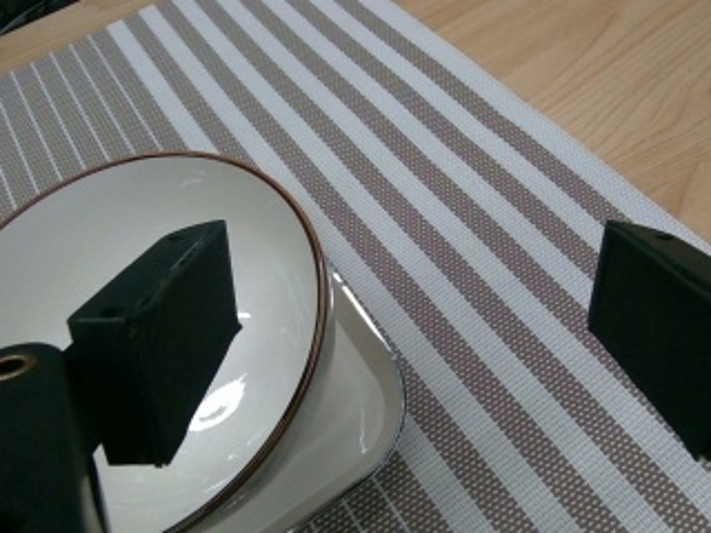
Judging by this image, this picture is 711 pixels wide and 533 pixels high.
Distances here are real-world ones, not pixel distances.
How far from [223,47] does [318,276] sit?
0.226 m

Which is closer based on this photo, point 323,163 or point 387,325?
point 387,325

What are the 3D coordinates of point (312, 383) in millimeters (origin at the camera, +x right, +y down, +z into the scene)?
(-10, 29, 119)

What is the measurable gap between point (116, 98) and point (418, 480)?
26.5cm

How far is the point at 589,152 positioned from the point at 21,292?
0.770 ft

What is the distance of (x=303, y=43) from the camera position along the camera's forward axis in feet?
0.944

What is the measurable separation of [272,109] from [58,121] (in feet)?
0.416

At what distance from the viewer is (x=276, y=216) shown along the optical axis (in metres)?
0.152

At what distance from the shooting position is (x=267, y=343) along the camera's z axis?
7.30 inches

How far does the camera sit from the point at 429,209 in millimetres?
218

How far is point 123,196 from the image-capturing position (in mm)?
165

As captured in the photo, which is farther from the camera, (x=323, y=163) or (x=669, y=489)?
(x=323, y=163)

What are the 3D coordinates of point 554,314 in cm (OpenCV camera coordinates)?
(7.9, 1.9, 18.6)

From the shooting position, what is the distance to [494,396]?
0.175m

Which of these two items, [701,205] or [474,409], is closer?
[474,409]

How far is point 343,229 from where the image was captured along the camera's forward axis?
0.721 ft

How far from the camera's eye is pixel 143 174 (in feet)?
0.529

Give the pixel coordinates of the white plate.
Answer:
(81, 289)
